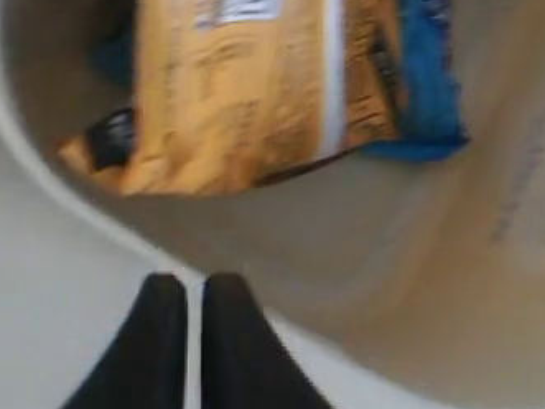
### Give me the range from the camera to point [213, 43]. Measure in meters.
around 0.192 meters

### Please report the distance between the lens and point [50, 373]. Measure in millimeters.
around 307 millimeters

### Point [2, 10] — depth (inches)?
around 7.0 inches

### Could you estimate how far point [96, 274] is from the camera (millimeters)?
around 313 millimeters

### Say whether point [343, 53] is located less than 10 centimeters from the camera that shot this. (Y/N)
N

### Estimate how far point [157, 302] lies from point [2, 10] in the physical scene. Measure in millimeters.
around 102 millimeters

